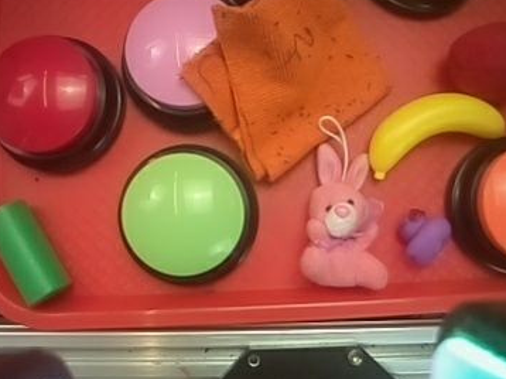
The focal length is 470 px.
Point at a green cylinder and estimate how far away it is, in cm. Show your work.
Location: (24, 251)
Opposite edges: (0, 205), (52, 298)
Apparent size = sqrt((52 - 0)^2 + (298 - 205)^2) = 107 px
Actual size ≈ 6.3 cm
Distance = focal length * actual size / apparent size = 470 * 6.3 / 107 = 27.7 cm
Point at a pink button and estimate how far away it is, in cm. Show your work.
Location: (173, 43)
Opposite edges: (124, 41), (194, 54)
Apparent size = sqrt((194 - 124)^2 + (54 - 41)^2) = 71 px
Actual size ≈ 4.3 cm
Distance = focal length * actual size / apparent size = 470 * 4.3 / 71 = 28.5 cm
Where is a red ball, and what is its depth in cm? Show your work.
Location: (491, 60)
Opposite edges: (478, 97), (504, 22)
Apparent size = sqrt((504 - 478)^2 + (97 - 22)^2) = 79 px
Actual size ≈ 4.7 cm
Distance = focal length * actual size / apparent size = 470 * 4.7 / 79 = 28.0 cm
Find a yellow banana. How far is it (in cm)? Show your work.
Location: (436, 126)
Opposite edges: (369, 150), (491, 105)
Apparent size = sqrt((491 - 369)^2 + (150 - 105)^2) = 130 px
Actual size ≈ 8.1 cm
Distance = focal length * actual size / apparent size = 470 * 8.1 / 130 = 29.3 cm
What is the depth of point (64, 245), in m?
0.297
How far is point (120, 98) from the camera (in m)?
0.291
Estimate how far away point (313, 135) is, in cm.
29.1
